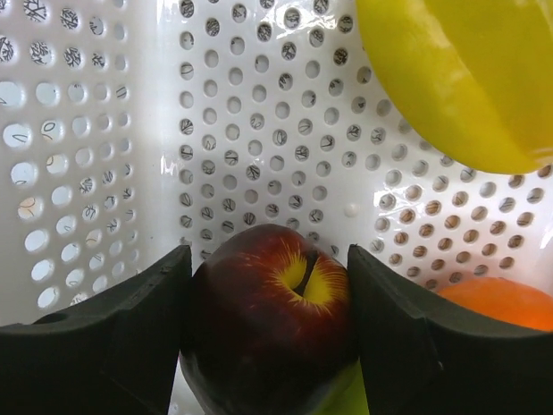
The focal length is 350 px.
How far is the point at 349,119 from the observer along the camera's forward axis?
0.151m

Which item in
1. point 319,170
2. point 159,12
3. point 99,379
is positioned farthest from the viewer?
point 319,170

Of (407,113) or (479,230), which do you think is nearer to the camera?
(407,113)

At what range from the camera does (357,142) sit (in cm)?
15.5

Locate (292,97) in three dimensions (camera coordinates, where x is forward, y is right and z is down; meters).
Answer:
(0.149, 0.007, -0.047)

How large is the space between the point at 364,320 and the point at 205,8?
133 mm

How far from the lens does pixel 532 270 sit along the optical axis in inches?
6.69

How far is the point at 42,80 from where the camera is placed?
10.5 centimetres

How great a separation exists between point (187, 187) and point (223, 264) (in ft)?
0.199

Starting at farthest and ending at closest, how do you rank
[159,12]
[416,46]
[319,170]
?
[319,170]
[159,12]
[416,46]

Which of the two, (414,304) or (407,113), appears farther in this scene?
(407,113)

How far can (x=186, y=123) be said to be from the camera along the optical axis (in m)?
0.160

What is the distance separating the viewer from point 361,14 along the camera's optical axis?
101mm

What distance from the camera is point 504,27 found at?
0.091 metres

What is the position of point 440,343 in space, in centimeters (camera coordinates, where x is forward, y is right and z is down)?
(6.5, 3.1, 2.5)

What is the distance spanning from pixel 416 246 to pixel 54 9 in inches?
6.68

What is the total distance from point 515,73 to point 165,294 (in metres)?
0.119

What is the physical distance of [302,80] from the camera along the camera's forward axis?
146mm

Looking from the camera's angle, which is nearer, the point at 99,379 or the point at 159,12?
the point at 99,379

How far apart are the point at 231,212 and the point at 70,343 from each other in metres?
0.118

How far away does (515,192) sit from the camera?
0.514ft

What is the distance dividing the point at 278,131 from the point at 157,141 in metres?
0.055

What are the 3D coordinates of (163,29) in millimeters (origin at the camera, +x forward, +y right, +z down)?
(142, -46, -72)
